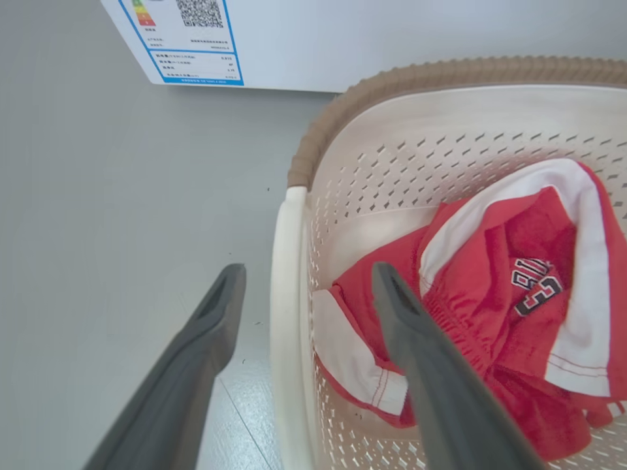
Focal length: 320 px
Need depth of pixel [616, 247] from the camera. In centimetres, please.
roughly 19.3 cm
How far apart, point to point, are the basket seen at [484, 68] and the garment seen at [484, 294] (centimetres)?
roughly 12.3 cm
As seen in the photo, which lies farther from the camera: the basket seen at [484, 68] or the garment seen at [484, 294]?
the garment
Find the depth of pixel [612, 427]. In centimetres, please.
roughly 21.1 cm
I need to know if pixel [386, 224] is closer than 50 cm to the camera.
yep
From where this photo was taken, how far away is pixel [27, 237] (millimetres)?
roughly 297 mm
